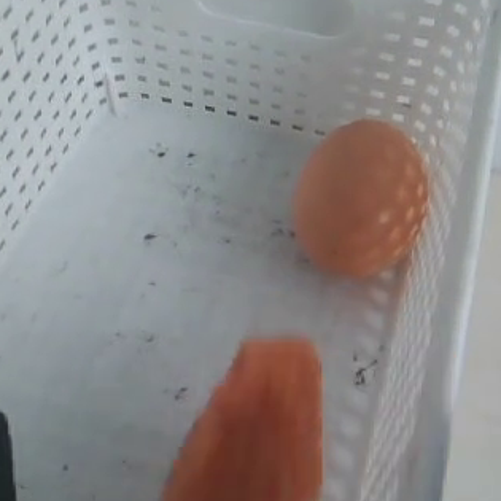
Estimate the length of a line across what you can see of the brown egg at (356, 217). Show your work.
Physical size ≈ 5.0 cm
Edge pixels: (342, 275), (380, 123)
Size in the image = sqrt((380 - 342)^2 + (275 - 123)^2) = 157 px
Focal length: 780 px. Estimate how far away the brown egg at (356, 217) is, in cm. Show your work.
Distance from the camera = focal length * physical size / size in the image = 780 * 5.0 / 157 = 24.8 cm
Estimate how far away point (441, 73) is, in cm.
25.0
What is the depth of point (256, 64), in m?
0.275
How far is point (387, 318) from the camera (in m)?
0.248
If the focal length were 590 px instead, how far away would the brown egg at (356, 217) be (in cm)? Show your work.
Distance from the camera = focal length * physical size / size in the image = 590 * 5.0 / 157 = 18.8 cm
